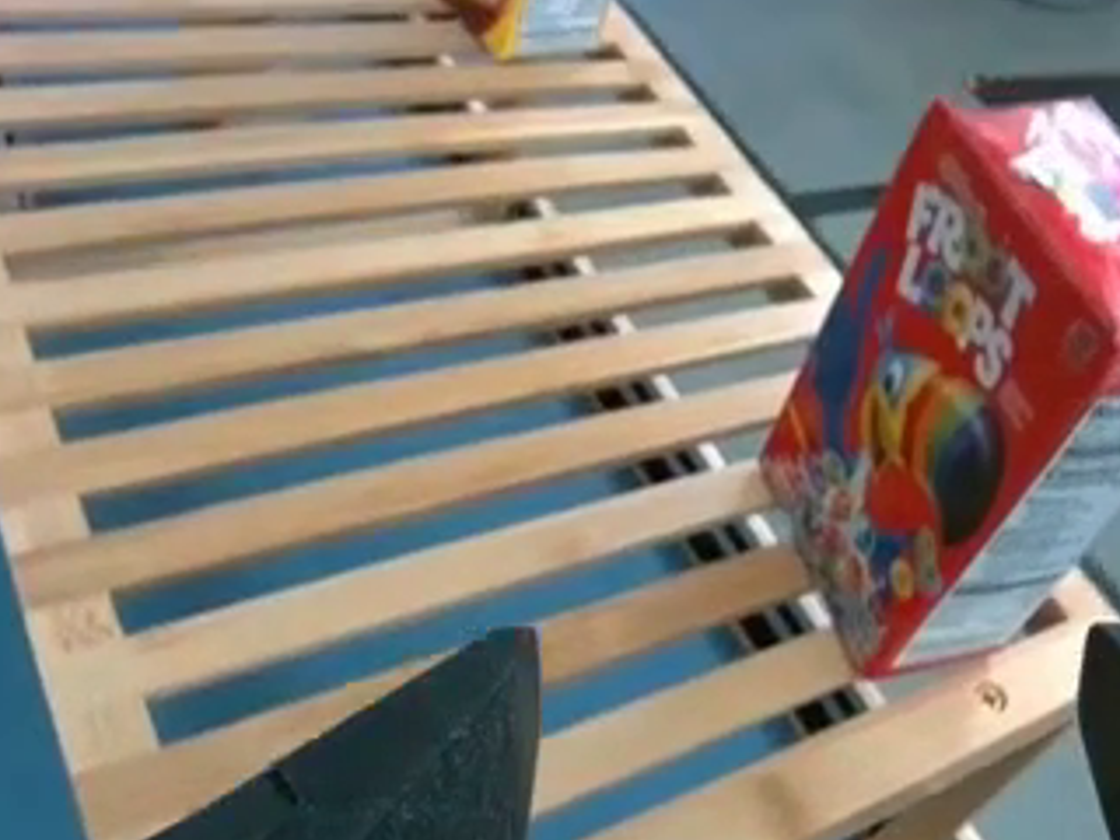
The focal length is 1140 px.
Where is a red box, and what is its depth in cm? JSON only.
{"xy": [999, 372], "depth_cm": 22.4}
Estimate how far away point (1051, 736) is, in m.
0.34
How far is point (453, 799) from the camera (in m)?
0.08
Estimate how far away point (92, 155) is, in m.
0.32
